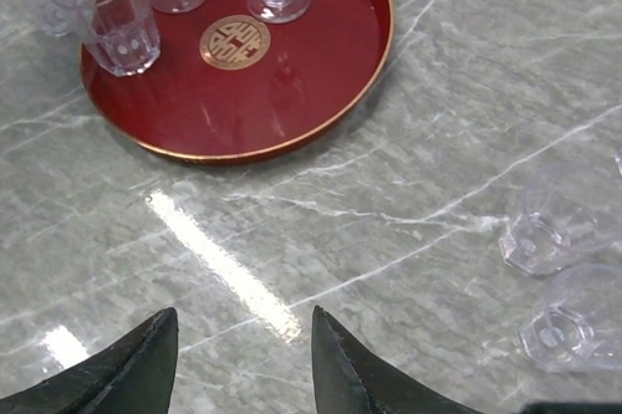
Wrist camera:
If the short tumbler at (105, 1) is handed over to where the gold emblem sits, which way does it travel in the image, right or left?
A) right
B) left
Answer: A
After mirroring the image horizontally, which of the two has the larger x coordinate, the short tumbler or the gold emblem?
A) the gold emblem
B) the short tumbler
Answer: B
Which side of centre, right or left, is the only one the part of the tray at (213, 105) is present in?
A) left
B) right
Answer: A
